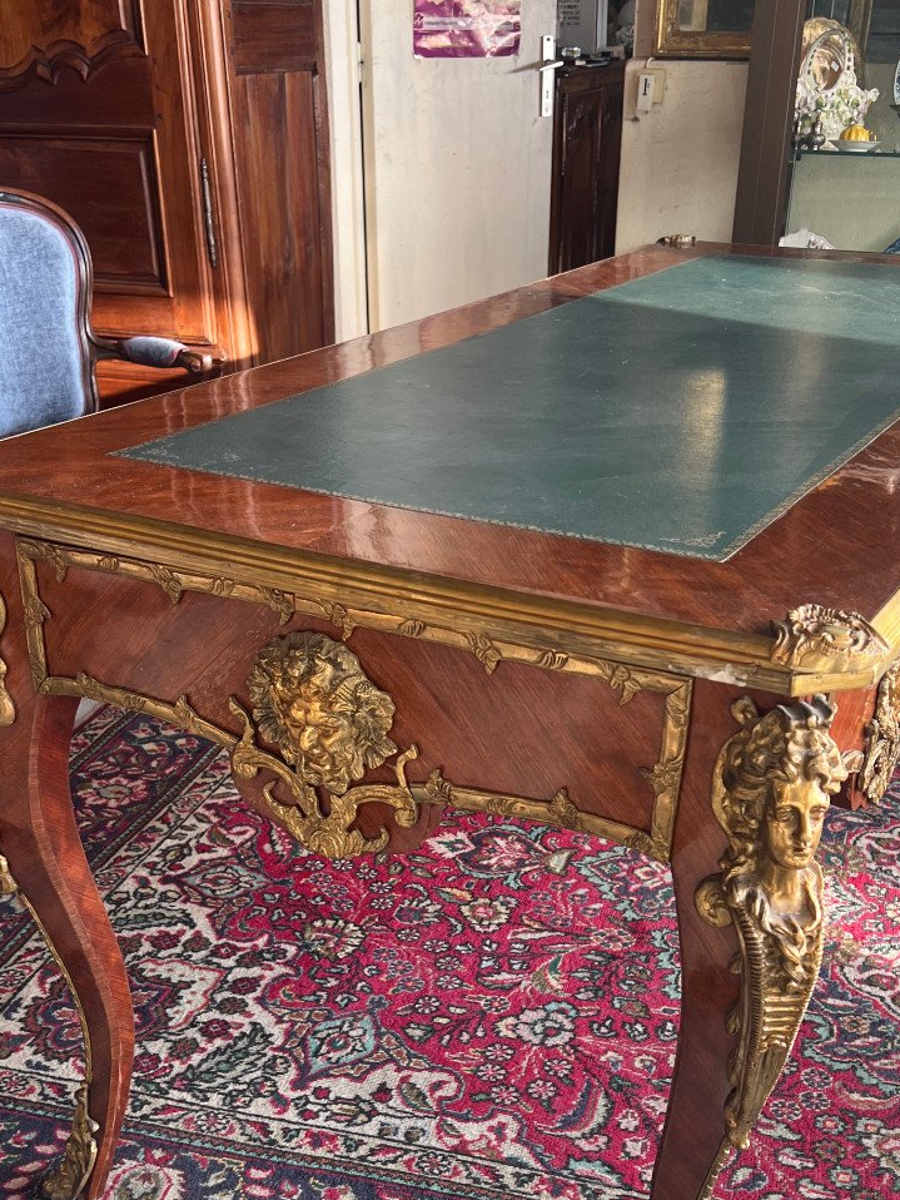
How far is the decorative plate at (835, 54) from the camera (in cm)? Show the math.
Edge pixels: (824, 16), (824, 93)
Actual size ≈ 17.8 cm
Apparent size = 93 - 16 = 77 px
Focal length ≈ 1330 px
Depth = focal length * actual size / apparent size = 1330 * 17.8 / 77 = 307.5 cm
